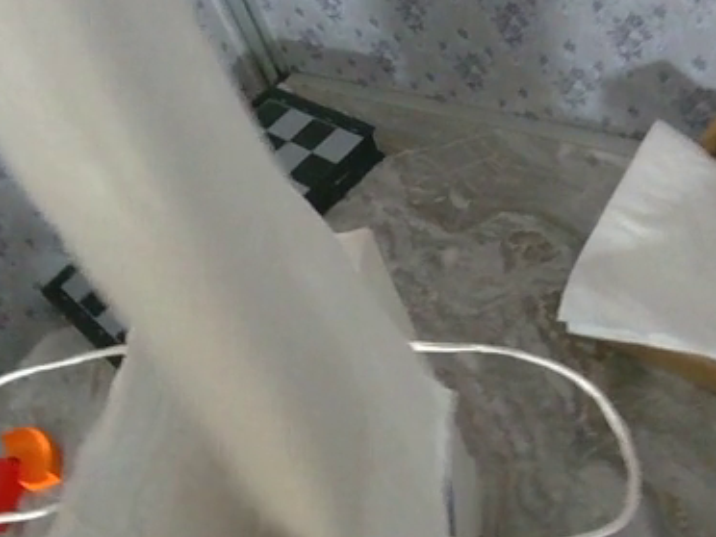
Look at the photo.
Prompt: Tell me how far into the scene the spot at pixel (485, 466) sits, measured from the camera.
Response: About 56.3 centimetres.

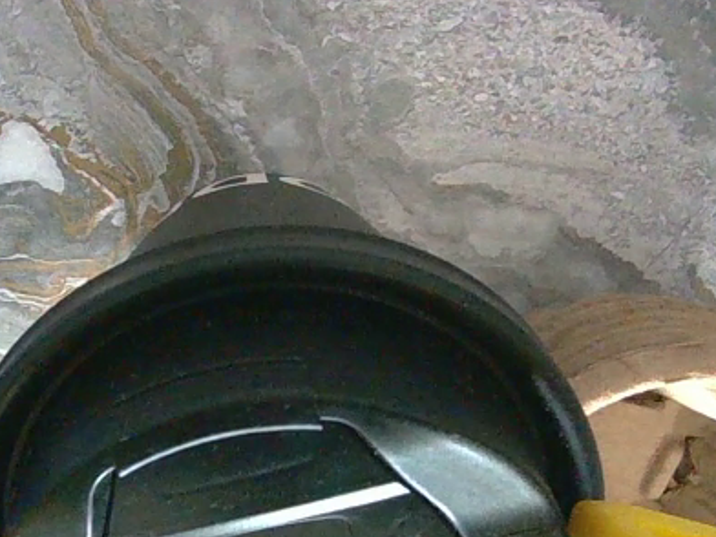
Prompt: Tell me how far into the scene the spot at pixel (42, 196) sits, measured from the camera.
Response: About 18.1 centimetres.

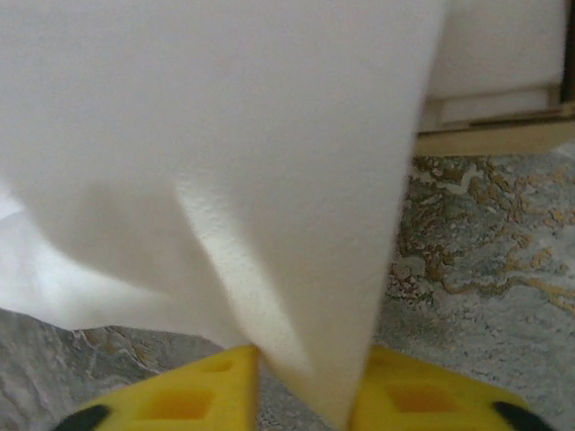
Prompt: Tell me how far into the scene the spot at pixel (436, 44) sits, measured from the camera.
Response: About 8.3 centimetres.

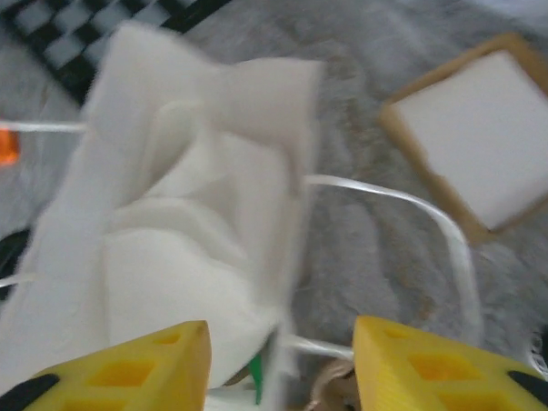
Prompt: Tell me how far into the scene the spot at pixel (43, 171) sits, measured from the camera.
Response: About 48.7 centimetres.

